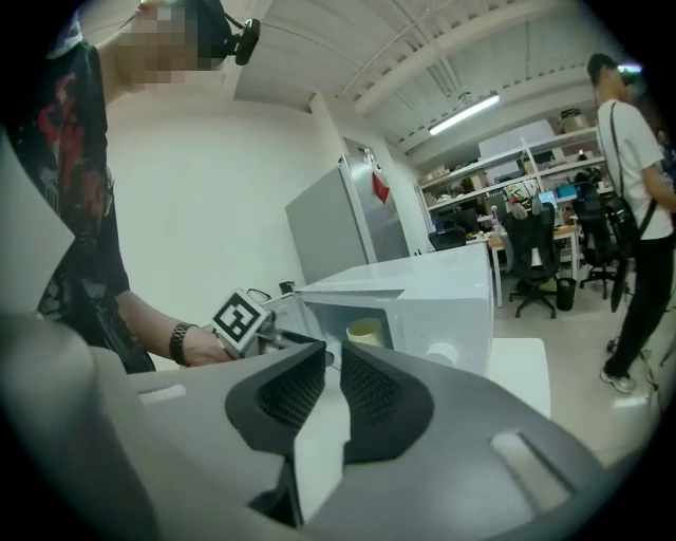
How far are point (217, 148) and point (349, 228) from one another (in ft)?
4.003

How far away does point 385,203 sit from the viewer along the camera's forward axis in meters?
0.863

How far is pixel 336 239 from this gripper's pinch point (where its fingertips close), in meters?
0.730

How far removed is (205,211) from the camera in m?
0.826

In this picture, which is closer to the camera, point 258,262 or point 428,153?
point 258,262

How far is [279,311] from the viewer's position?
414 millimetres

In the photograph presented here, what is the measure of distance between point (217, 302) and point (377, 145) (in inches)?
94.92

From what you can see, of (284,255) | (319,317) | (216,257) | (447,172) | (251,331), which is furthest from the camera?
(447,172)

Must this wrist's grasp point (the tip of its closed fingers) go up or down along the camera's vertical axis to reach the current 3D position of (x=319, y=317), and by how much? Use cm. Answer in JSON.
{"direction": "down", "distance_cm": 11.1}

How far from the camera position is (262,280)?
100.3cm

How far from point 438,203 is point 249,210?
325.4 cm

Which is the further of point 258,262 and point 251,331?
point 258,262

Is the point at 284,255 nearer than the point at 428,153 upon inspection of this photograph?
Yes

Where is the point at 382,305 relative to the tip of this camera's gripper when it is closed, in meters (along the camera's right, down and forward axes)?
(0.076, 0.009, 0.129)

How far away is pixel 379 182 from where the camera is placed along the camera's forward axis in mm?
825

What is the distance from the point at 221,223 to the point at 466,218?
119.54 inches

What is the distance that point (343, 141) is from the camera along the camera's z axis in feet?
4.489

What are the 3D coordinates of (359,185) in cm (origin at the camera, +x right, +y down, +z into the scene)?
(10.1, -37.8, 70.0)

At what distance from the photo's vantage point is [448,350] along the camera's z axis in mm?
140

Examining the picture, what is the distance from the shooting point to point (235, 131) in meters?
0.959

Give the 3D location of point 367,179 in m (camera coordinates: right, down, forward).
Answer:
(0.151, -0.453, 0.766)

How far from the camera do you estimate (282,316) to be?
418 millimetres

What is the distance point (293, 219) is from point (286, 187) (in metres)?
0.388

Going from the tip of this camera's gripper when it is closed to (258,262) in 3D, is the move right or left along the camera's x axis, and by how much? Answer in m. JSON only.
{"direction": "left", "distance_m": 0.529}

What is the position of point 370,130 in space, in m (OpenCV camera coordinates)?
(0.436, -1.842, 1.764)

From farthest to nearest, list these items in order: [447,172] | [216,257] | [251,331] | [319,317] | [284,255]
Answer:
[447,172], [284,255], [216,257], [319,317], [251,331]

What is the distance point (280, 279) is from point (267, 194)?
2.126 ft
